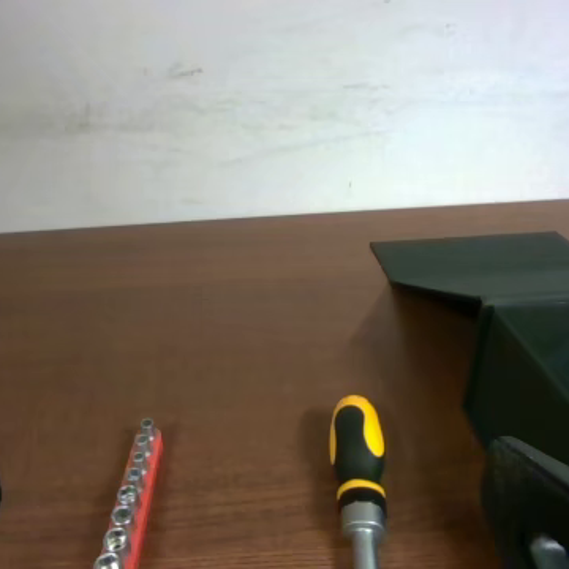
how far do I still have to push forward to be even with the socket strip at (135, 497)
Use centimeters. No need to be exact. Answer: about 12 centimeters
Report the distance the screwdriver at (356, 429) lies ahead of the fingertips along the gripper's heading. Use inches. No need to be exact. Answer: about 6 inches
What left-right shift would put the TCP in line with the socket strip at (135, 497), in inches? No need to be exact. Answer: left 2 inches
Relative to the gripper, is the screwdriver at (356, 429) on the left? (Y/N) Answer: N
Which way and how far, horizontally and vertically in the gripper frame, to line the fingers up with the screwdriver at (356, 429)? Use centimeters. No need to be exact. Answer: right 6 centimeters, then down 13 centimeters
